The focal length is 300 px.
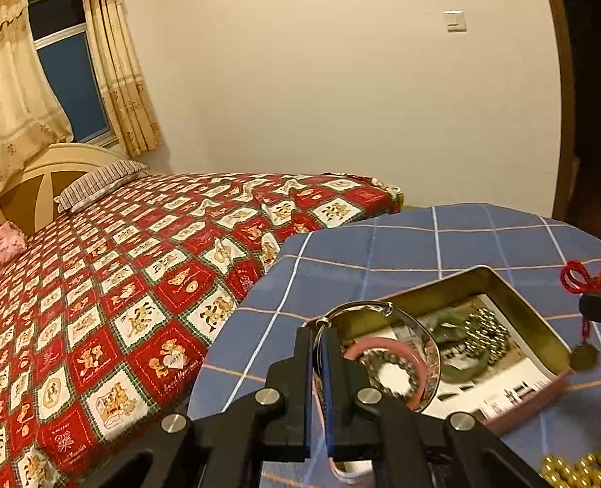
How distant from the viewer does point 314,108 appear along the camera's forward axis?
1638 millimetres

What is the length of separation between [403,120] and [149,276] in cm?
133.4

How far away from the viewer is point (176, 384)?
31.4 centimetres

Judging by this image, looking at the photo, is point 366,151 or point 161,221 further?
point 366,151

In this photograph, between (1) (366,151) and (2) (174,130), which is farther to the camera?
(2) (174,130)

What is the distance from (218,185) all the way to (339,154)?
97.3cm

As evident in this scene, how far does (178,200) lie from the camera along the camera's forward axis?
3.012 feet

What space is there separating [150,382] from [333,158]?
164.4 centimetres

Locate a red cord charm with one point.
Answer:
[583,283]

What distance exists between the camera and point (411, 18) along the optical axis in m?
1.014

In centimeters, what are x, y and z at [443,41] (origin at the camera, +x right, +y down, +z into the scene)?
(61.0, -89.8, 99.3)

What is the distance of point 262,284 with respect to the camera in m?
0.390

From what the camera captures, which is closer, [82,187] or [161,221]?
[161,221]

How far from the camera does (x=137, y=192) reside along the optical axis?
4.183 ft

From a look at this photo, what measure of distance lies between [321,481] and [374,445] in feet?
0.552

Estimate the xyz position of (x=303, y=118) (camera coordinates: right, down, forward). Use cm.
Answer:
(1.4, -76.1, 172.6)

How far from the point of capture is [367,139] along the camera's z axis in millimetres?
1537

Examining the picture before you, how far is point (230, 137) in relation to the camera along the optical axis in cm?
223.8
